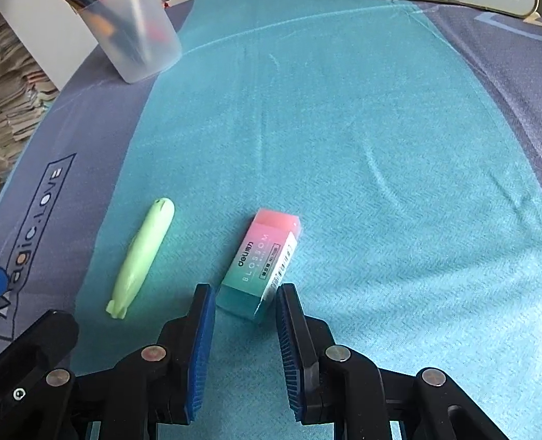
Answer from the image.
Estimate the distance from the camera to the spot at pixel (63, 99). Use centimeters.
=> ~30.5 centimetres
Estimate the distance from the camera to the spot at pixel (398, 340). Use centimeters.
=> ~10.8 centimetres
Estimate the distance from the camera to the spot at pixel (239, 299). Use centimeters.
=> ~12.4 centimetres
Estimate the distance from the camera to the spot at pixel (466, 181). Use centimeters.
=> ~13.4 centimetres
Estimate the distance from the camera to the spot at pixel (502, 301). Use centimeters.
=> ~10.1 centimetres
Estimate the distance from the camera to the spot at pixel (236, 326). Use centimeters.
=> ~12.7 centimetres
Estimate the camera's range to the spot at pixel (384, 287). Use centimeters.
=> ~12.0 centimetres
